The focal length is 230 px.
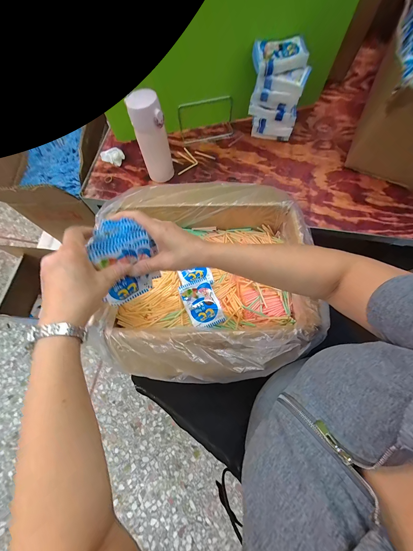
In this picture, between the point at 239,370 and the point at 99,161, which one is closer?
the point at 239,370

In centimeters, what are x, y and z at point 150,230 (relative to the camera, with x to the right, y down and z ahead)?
(-8.0, -6.4, 32.1)

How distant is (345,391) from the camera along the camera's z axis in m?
0.216

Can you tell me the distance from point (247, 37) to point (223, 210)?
45.3 cm

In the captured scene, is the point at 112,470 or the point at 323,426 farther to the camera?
the point at 112,470

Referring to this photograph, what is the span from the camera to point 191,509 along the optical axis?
0.859 meters

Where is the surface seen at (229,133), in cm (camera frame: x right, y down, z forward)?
(6.8, -43.0, 68.3)

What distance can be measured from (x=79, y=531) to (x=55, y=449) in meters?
0.063

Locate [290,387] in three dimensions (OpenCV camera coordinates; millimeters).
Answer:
(100, 133, 269)

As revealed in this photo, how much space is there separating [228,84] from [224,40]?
0.303ft

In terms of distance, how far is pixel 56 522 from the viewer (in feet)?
0.583

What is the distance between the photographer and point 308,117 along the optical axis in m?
0.718

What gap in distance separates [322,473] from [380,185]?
0.681m

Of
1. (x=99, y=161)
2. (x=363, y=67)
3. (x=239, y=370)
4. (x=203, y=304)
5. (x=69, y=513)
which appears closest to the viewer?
(x=69, y=513)

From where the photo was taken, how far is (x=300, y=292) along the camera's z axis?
341 mm

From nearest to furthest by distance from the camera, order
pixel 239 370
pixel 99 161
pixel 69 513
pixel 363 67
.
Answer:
1. pixel 69 513
2. pixel 239 370
3. pixel 99 161
4. pixel 363 67

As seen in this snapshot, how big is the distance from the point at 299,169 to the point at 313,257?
433mm

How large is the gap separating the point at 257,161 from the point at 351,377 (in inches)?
23.18

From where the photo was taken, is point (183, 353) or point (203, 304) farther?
point (203, 304)

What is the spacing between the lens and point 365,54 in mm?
888

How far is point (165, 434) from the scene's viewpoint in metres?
0.948

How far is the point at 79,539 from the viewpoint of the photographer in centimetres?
17.8

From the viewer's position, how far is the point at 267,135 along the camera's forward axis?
25.39 inches
